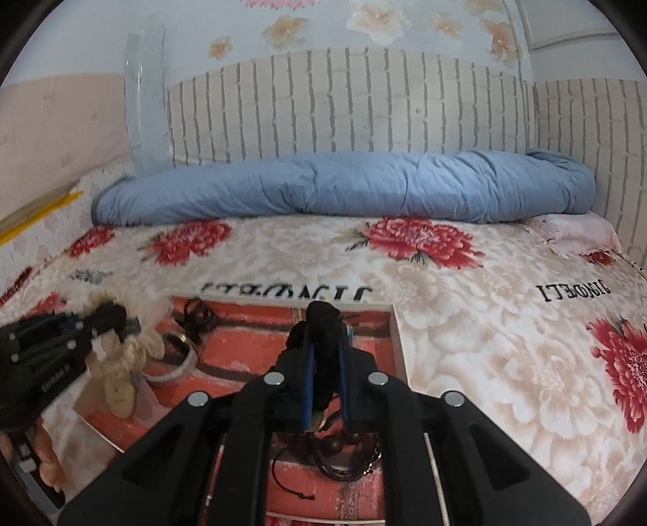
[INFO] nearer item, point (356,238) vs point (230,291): point (230,291)
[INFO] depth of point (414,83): 0.78 meters
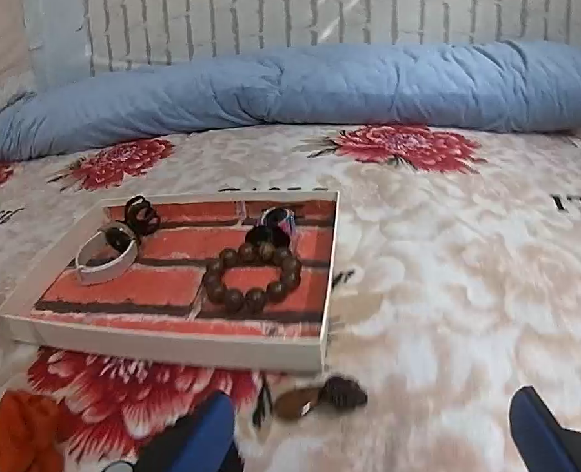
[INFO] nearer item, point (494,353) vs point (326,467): point (326,467)
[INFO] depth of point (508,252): 0.37 meters
